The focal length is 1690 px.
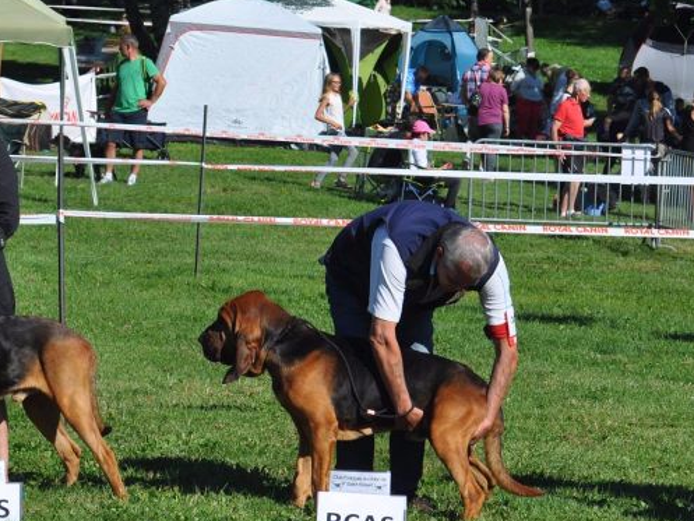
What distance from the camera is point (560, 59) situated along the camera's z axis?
45211 millimetres

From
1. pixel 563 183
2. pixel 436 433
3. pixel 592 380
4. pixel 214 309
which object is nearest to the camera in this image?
pixel 436 433

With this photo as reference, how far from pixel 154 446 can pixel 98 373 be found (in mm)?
2009

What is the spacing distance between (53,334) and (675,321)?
742 centimetres

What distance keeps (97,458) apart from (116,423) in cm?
166

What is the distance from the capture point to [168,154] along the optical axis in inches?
932

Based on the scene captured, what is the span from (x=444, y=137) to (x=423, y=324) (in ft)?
61.0

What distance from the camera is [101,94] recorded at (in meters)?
30.3

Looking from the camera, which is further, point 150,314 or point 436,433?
point 150,314

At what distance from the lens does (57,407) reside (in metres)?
6.92

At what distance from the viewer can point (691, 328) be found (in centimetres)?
1285

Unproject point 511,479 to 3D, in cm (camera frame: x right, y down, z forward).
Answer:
(69, 91, 704)

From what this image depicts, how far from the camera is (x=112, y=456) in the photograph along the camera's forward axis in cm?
703

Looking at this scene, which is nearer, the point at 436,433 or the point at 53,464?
the point at 436,433

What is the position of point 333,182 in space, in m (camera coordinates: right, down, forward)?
(-0.18, -1.03, 22.29)

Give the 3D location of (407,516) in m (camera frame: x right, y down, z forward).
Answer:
(0.24, 1.04, 6.88)

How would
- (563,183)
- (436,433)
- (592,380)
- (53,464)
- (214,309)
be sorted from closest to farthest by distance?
(436,433)
(53,464)
(592,380)
(214,309)
(563,183)

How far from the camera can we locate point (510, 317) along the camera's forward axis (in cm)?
645

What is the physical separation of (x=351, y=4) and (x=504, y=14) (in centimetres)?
2830

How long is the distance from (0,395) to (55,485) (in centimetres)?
76

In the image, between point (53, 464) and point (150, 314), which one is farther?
point (150, 314)

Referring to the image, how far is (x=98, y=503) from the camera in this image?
6952 mm

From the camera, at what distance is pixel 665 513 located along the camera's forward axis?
23.8ft
